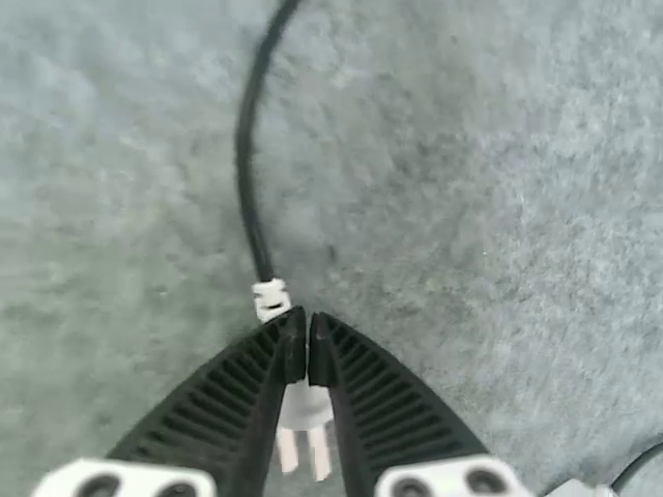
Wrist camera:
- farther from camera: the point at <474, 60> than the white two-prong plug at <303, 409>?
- yep
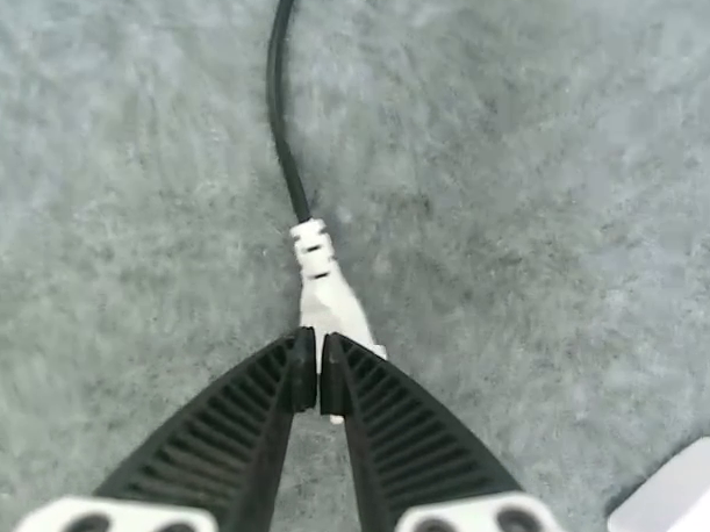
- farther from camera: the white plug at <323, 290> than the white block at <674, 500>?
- nope
